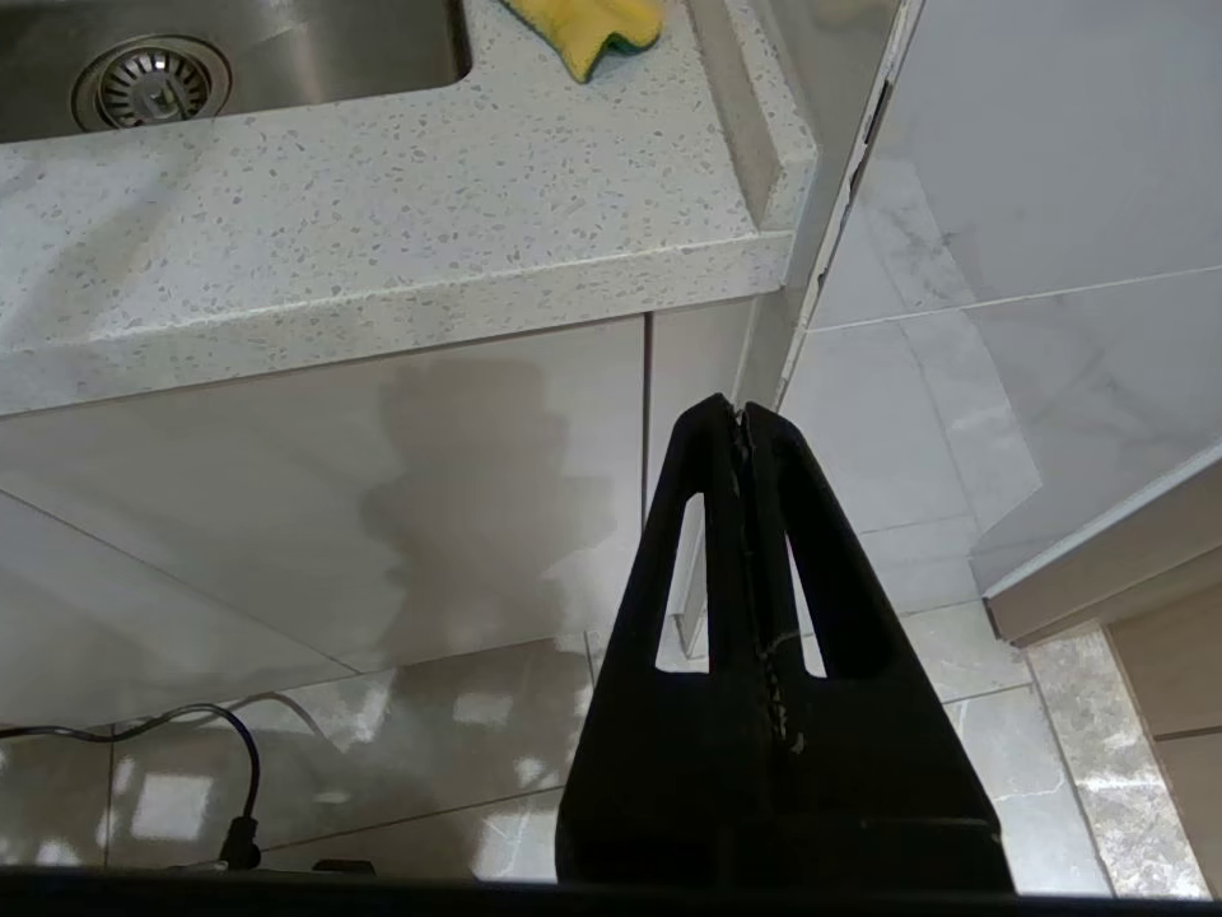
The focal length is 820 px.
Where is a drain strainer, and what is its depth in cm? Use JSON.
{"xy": [161, 80], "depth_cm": 60.9}
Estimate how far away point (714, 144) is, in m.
0.344
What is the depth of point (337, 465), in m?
0.496
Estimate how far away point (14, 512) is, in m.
0.466
